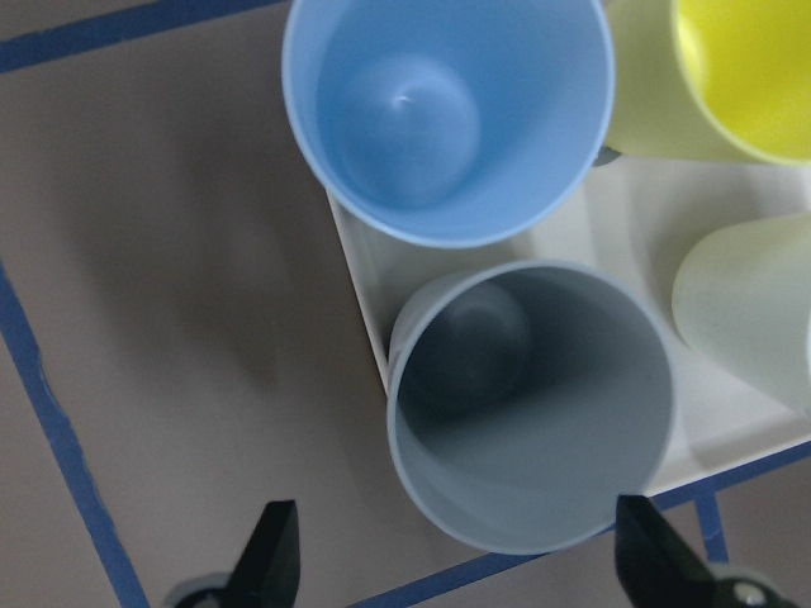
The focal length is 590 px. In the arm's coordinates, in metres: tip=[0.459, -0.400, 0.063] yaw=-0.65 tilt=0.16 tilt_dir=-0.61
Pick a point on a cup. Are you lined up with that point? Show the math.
Cup: pixel (449, 119)
Going straight down, the gripper lands at: (454, 516)
Gap right in the image ≈ 0.013 m
Gap up in the image ≈ 0.118 m
Image right, in the arm's axes = (cos(yaw), sin(yaw)) = (cos(-0.65), sin(-0.65)) = (0.796, -0.605)
Image up, in the arm's axes = (-sin(yaw), cos(yaw)) = (0.605, 0.796)
Move = gap right * image right + gap up * image up = 0.013 * (0.796, -0.605) + 0.118 * (0.605, 0.796) = (0.082, 0.086) m
New position = tip + move = (0.459, -0.400) + (0.082, 0.086) = (0.541, -0.314) m
Length of the move = sqrt(0.082^2 + 0.086^2) = 0.119 m
Lined up (within 0.02 m)? 0.119 >= 0.02, so no
